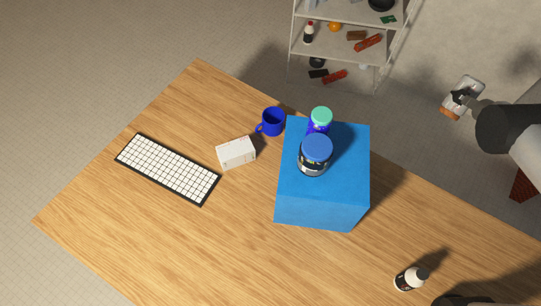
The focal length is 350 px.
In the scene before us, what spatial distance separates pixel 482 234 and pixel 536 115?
1.906 feet

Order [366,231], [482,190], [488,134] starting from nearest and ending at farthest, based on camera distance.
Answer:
[488,134], [366,231], [482,190]

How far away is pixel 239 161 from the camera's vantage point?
1.198m

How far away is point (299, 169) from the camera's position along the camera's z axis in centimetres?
94.4

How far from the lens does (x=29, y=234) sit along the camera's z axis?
1922 millimetres

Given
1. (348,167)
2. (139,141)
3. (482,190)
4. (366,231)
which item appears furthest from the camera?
(482,190)

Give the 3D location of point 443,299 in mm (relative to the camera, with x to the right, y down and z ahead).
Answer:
(469, 400, 950)

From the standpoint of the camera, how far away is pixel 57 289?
5.888ft

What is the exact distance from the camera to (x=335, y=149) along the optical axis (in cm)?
98.6

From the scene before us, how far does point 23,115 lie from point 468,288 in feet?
8.581

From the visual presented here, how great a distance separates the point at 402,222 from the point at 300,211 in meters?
0.376

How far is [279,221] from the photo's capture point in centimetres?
111.4

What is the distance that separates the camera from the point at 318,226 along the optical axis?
110.6 cm

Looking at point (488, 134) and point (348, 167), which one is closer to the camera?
point (488, 134)

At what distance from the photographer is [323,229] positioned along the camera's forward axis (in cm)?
112.5

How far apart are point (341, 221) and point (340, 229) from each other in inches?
2.95

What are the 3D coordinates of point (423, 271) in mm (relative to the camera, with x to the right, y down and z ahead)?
(402, 313, 919)

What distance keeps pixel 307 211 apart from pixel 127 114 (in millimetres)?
1740

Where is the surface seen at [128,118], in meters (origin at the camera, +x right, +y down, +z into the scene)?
(-0.935, -0.229, 2.302)

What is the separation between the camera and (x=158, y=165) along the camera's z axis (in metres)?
1.198

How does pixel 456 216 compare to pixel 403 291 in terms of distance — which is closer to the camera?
pixel 403 291

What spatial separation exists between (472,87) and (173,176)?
3.041ft
